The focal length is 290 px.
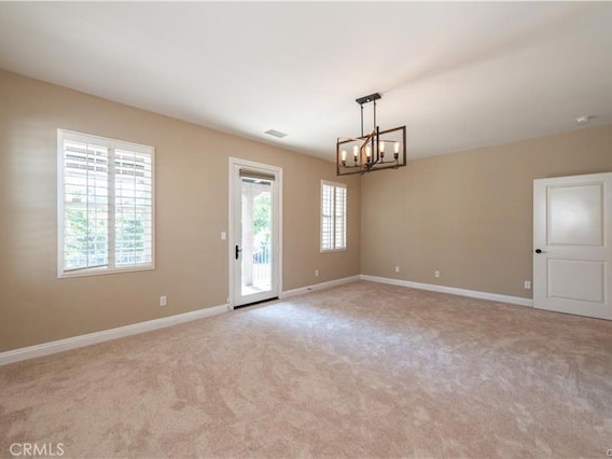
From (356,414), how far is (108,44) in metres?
3.39

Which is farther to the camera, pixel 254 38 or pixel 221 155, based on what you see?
pixel 221 155

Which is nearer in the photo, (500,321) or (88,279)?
(88,279)

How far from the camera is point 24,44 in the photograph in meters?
2.24

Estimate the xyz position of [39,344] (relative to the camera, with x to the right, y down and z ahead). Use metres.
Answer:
(-2.66, 1.14, 2.78)

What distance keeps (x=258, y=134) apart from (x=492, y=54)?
3046mm

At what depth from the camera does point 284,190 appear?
5319 mm

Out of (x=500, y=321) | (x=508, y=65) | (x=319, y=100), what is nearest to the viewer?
(x=508, y=65)

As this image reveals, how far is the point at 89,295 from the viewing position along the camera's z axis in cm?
310

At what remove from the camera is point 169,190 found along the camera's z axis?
12.3 feet

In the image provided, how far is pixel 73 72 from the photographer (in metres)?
2.66

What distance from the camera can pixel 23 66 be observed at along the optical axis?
2.53 m

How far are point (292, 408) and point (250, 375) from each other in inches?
23.5

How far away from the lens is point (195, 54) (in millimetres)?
2405

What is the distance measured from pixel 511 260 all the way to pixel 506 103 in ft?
9.22

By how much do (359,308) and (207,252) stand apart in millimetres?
2507

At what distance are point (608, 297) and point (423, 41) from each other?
4.49m

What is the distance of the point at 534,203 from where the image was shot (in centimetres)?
478

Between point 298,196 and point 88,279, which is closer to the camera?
point 88,279

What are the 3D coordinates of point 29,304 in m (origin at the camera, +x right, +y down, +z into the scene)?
(-2.71, 0.73, 2.73)

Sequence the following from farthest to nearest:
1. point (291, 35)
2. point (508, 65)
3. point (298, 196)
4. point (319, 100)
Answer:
point (298, 196)
point (319, 100)
point (508, 65)
point (291, 35)

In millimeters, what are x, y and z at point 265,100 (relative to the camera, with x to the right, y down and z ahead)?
(-473, -1480, 3320)

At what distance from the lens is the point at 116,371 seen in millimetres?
2551
